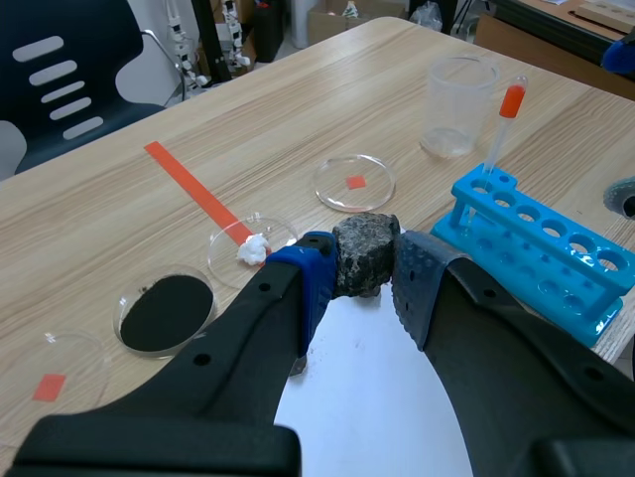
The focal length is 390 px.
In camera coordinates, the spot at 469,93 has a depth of 397 millimetres.
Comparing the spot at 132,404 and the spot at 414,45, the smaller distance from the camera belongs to the spot at 132,404.
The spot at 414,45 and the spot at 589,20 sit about 330 millimetres from each other.
